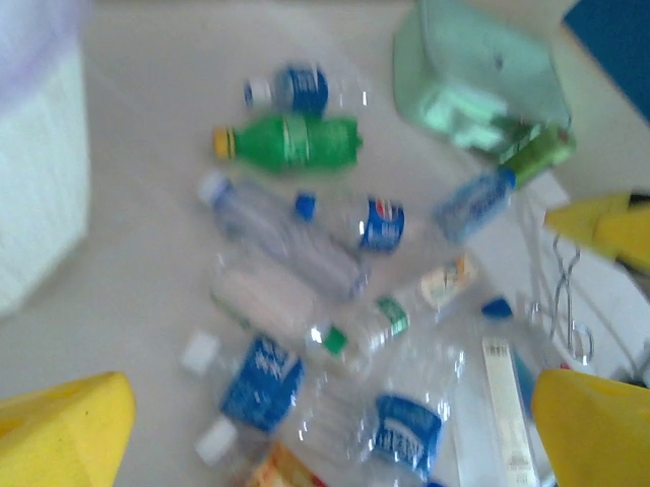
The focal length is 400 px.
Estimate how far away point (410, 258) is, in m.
0.478
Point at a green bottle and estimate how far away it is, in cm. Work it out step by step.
Location: (280, 142)
Endpoints: (213, 143), (362, 143)
Size in the image = 362 - 213 = 149 px
Real size ≈ 16.2 cm
Distance = focal length * real size / size in the image = 400 * 16.2 / 149 = 43.5 cm
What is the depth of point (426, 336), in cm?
43.5
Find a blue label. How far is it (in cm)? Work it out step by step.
Location: (409, 428)
Endpoints: (378, 427), (437, 445)
Size in the image = sqrt((437 - 378)^2 + (445 - 427)^2) = 62 px
Real size ≈ 4.9 cm
Distance = focal length * real size / size in the image = 400 * 4.9 / 62 = 31.6 cm
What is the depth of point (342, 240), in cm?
39.1
